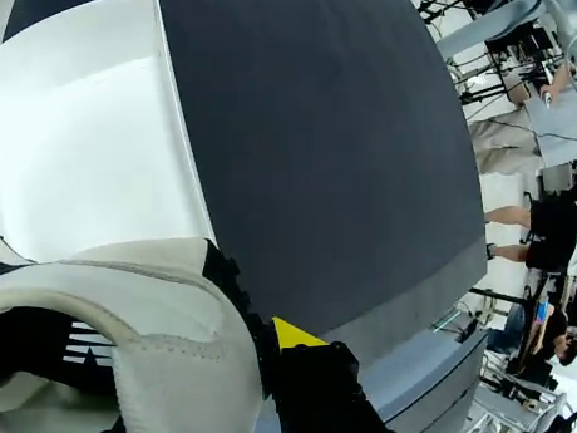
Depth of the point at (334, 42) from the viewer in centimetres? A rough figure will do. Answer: 40 centimeters.
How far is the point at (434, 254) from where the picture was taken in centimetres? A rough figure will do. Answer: 49 centimeters.
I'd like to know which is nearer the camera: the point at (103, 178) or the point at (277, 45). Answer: The point at (103, 178).
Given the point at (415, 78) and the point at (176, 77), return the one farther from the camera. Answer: The point at (415, 78).
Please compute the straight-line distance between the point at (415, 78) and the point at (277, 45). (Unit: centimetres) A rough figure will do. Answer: 32 centimeters.
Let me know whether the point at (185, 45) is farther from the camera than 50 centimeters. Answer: No.
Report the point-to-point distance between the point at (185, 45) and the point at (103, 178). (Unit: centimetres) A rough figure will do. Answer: 23 centimeters.
